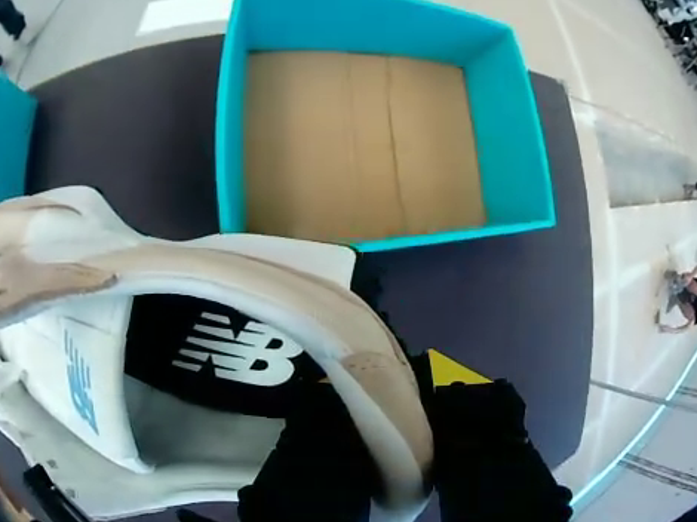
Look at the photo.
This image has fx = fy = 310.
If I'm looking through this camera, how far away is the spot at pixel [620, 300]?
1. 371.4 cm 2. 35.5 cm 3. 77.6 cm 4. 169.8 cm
4.
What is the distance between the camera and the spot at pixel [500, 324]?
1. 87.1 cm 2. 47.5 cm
2.
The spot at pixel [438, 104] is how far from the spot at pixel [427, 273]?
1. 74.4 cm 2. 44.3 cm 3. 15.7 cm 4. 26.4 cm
4.
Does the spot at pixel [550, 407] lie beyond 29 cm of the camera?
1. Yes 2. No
1.
